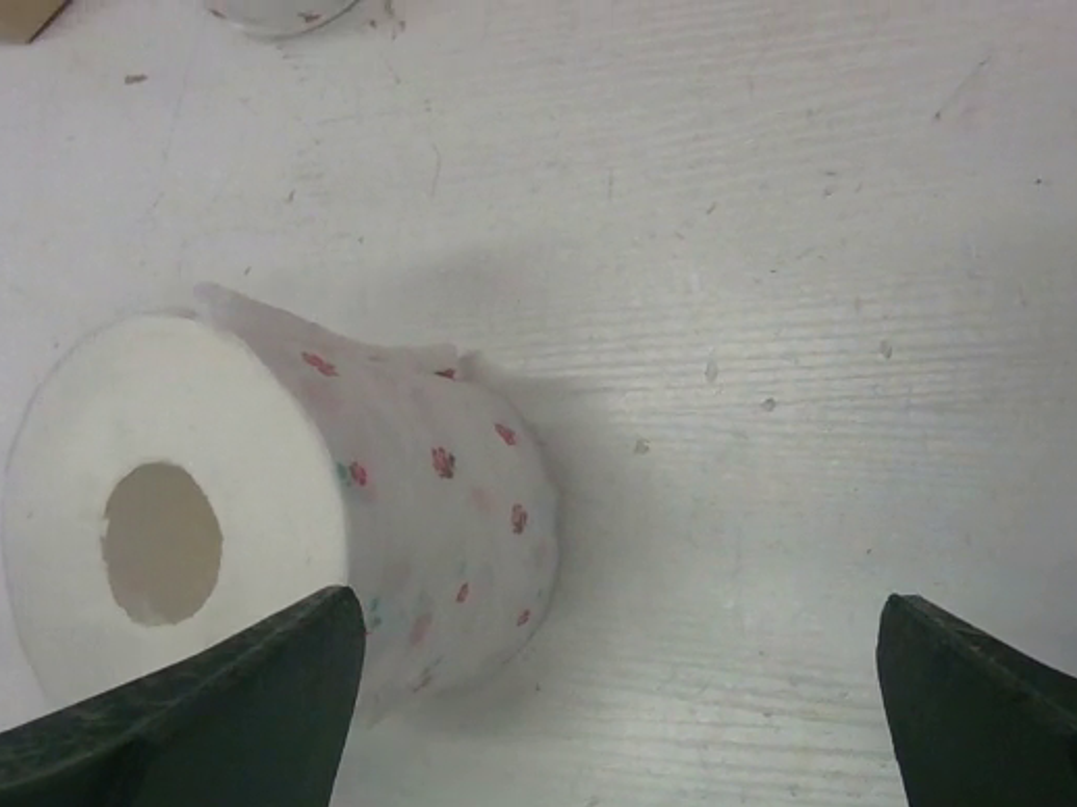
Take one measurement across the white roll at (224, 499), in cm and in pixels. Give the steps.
Physical span ≈ 14.8 cm
Edges: (7, 490), (553, 515)
Apparent span = √((553 - 7)² + (515 - 490)²) = 547 px
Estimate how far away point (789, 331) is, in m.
0.274
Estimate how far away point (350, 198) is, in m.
0.332
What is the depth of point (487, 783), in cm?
31.0
